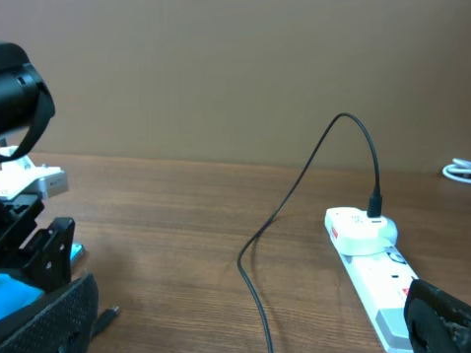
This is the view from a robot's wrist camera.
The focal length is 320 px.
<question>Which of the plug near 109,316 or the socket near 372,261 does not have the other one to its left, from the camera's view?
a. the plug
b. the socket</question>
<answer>a</answer>
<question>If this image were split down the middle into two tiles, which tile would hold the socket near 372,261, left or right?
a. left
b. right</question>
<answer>b</answer>
